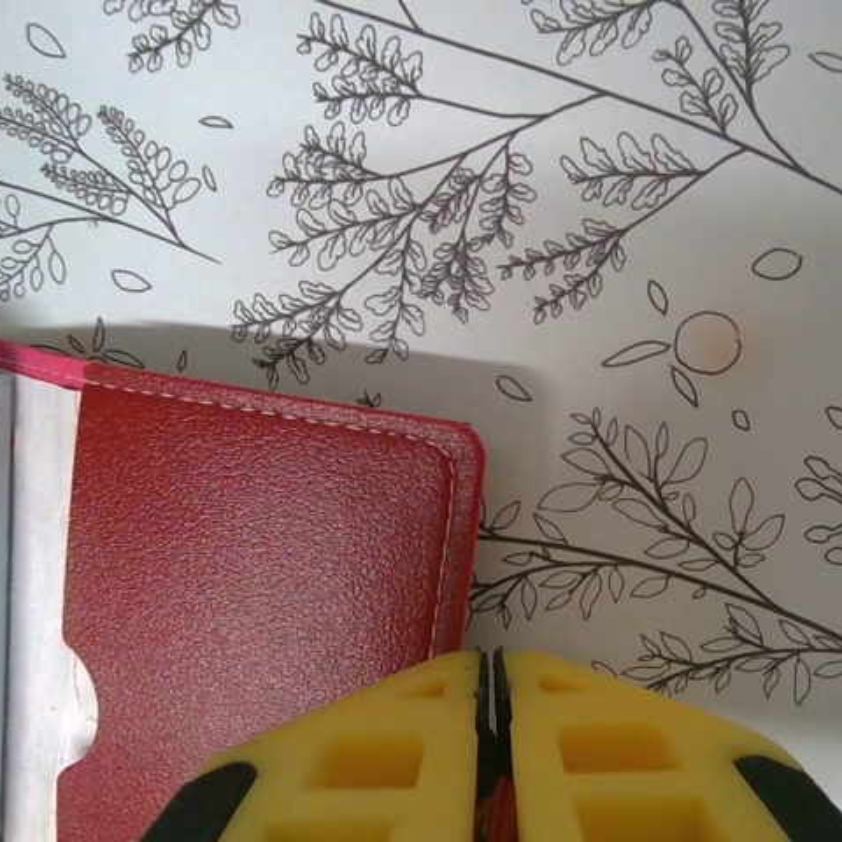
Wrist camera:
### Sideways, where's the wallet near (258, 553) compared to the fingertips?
1.4 inches to the left

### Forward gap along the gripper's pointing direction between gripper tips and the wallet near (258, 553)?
0.6 inches

